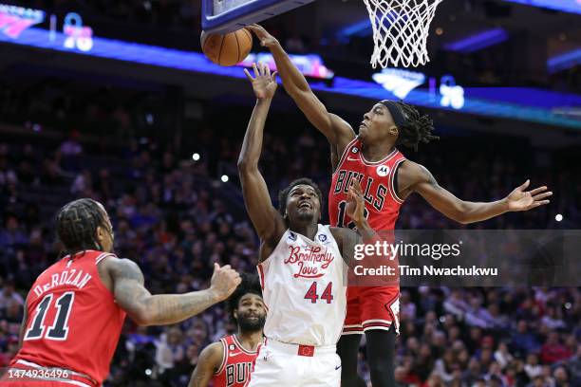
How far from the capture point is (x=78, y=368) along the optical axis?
6774mm

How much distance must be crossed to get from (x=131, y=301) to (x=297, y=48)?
2435 cm

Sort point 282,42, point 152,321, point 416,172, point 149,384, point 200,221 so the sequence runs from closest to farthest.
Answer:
point 152,321 < point 416,172 < point 149,384 < point 200,221 < point 282,42

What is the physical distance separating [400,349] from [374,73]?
10.5 m

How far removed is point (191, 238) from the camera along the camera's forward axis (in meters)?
24.7

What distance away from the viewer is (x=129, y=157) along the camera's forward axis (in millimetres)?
31049

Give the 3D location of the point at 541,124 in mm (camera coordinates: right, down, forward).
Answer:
(6405, -1755, 36130)

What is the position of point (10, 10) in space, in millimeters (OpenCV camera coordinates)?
(-5167, -3377, 26180)

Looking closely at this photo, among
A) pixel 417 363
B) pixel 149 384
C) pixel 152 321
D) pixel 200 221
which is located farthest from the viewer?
pixel 200 221

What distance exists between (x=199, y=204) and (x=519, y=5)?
1267 centimetres

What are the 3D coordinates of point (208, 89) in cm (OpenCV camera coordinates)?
(-203, -257, 3498)

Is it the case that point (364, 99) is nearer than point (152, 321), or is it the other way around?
point (152, 321)

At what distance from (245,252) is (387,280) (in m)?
15.7

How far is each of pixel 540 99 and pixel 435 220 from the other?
5653mm

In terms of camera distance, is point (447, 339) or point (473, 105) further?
point (473, 105)

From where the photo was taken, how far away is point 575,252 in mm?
12596

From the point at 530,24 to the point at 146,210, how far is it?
53.1 ft

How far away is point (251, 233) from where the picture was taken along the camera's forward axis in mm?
26533

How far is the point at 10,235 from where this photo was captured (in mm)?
22734

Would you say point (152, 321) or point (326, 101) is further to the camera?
point (326, 101)

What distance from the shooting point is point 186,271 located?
2268 cm

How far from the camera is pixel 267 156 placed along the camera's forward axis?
32.8 m

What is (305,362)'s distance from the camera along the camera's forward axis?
840 cm
